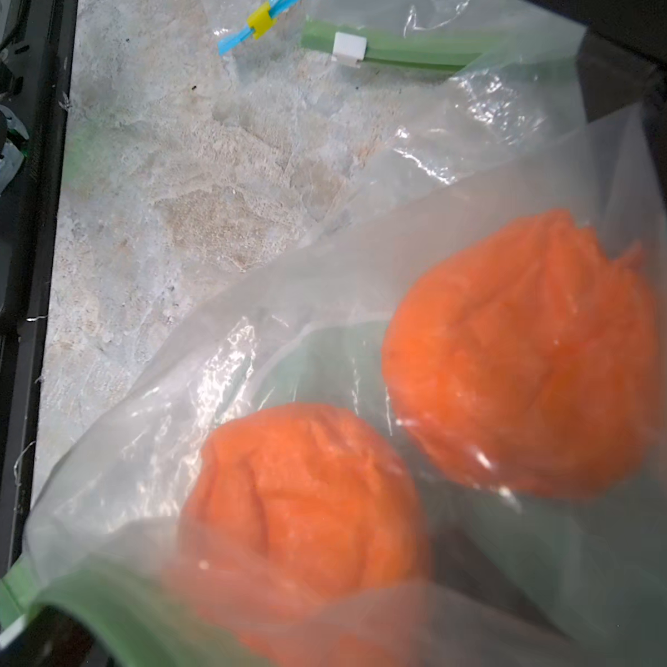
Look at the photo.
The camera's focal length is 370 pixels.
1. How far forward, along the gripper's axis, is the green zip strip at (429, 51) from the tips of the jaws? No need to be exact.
14 centimetres
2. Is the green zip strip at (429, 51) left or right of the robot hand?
right
